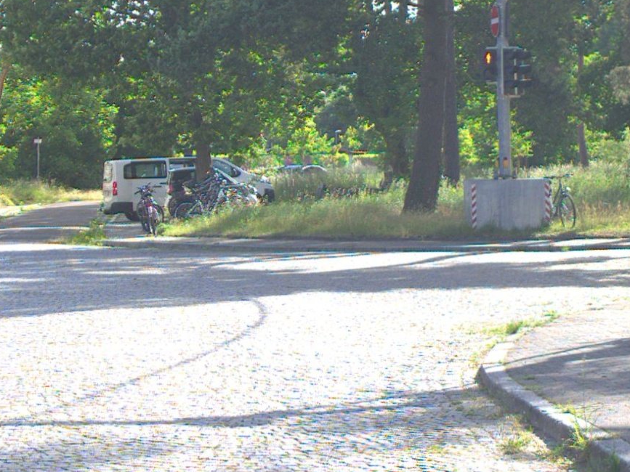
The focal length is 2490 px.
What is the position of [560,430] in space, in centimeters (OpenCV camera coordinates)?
(140, 110, 1436)

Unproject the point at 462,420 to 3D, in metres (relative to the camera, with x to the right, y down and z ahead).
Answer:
(0.90, 1.11, 15.27)

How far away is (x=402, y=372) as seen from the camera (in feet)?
61.2

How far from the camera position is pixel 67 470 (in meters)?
12.5

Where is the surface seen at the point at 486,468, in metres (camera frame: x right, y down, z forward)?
(0.87, 1.18, 12.75)

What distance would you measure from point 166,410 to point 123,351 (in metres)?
4.78

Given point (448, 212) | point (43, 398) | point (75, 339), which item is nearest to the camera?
point (43, 398)

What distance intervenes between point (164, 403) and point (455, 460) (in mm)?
3388

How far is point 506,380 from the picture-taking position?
17151 millimetres

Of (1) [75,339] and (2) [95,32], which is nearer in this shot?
(1) [75,339]

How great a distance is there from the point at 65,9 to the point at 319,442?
5260 cm

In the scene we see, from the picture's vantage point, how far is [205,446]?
44.8 feet

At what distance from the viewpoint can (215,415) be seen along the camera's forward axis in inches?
603

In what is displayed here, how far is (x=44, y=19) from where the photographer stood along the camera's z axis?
65539 mm

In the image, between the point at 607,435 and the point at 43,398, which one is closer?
the point at 607,435

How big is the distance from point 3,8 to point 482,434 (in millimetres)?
52371

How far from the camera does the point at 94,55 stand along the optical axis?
64.5 meters

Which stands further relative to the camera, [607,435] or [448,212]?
[448,212]

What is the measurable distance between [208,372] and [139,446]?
475cm

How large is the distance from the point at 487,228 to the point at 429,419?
3044cm

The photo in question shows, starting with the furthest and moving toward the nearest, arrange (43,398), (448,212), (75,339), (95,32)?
(95,32)
(448,212)
(75,339)
(43,398)

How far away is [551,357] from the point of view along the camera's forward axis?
18.6m

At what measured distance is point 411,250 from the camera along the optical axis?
39.3 meters
